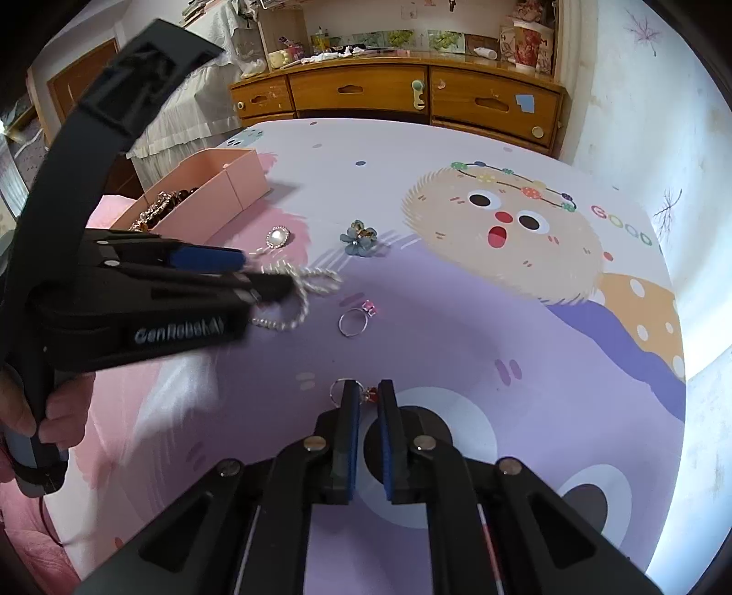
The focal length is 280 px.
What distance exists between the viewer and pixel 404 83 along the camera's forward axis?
1.831 ft

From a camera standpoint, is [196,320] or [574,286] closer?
[196,320]

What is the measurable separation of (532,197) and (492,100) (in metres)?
0.53

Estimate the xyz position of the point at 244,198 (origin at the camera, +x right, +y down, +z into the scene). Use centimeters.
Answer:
(-11.6, -11.0, 23.0)

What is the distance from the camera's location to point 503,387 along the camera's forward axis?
0.12 metres

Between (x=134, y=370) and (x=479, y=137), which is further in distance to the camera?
(x=479, y=137)

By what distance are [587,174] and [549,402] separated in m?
0.31

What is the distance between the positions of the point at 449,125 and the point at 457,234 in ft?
2.12

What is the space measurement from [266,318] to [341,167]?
18.3 cm

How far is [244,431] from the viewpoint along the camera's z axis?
0.411 ft

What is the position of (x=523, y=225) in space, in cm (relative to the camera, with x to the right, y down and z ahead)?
(12.1, -7.0, 18.5)

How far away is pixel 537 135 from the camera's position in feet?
1.62

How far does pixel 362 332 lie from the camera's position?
15.0cm

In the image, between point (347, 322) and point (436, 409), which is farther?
point (347, 322)

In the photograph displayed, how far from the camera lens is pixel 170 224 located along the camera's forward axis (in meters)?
0.18

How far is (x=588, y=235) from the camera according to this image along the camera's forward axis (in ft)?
0.57

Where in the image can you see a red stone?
[371,394]

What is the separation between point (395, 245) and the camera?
184mm
